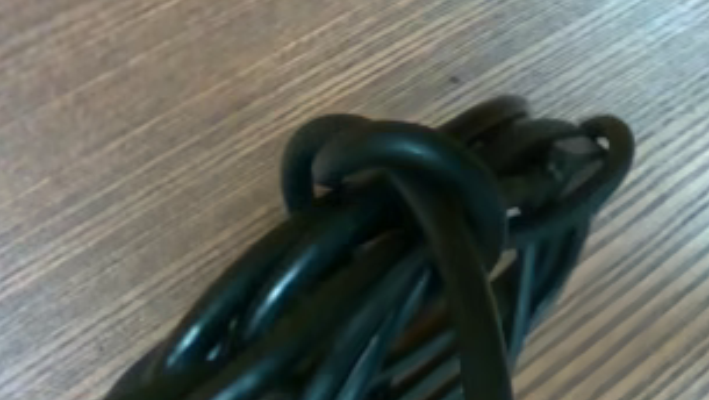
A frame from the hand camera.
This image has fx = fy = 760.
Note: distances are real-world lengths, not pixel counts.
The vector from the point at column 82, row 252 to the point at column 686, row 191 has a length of 18.7 cm.
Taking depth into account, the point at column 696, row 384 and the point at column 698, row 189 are 7.1 cm apart.
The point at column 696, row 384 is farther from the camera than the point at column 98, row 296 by 4.8 cm.
